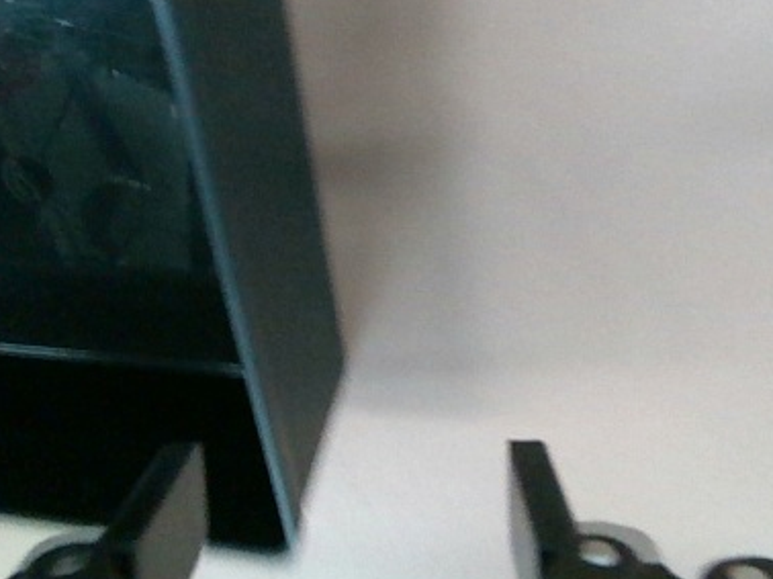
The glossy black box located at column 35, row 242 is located 261 millimetres from the end effector's fingertips.
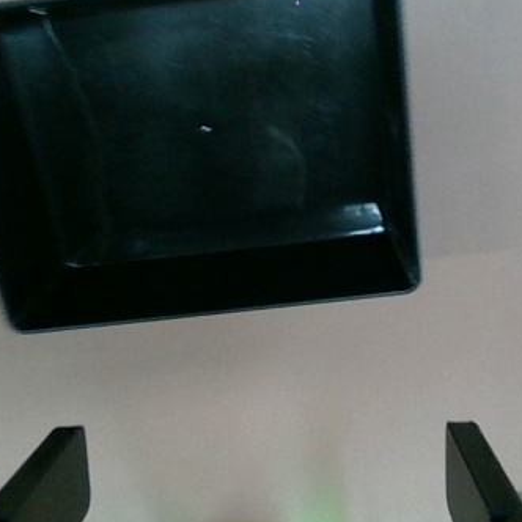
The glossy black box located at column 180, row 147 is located 388 millimetres from the end effector's fingertips.
